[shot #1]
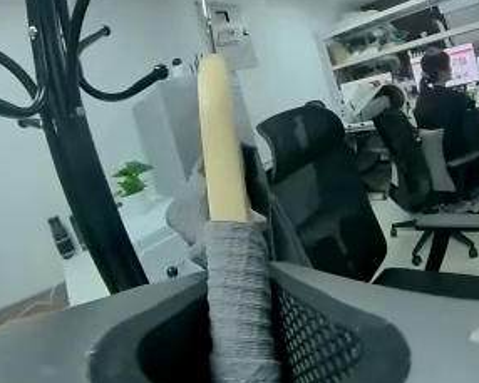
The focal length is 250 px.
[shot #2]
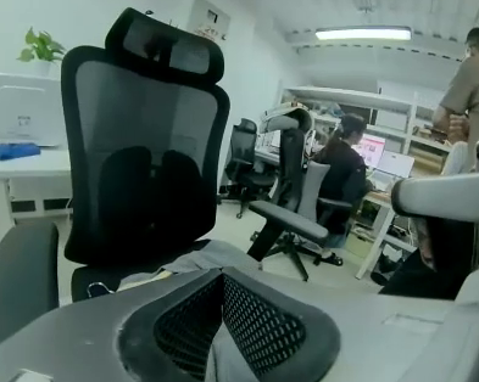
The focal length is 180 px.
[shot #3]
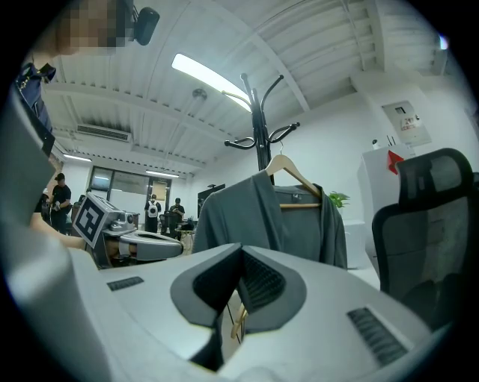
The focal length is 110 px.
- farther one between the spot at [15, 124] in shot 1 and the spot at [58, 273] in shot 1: the spot at [58, 273] in shot 1
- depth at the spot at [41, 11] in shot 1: 17.2 cm
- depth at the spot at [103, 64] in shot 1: 131.5 cm
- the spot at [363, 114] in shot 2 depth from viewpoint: 254.3 cm
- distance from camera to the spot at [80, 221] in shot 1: 25.5 cm
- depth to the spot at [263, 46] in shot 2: 211.5 cm
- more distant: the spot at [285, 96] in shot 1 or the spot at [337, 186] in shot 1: the spot at [285, 96] in shot 1
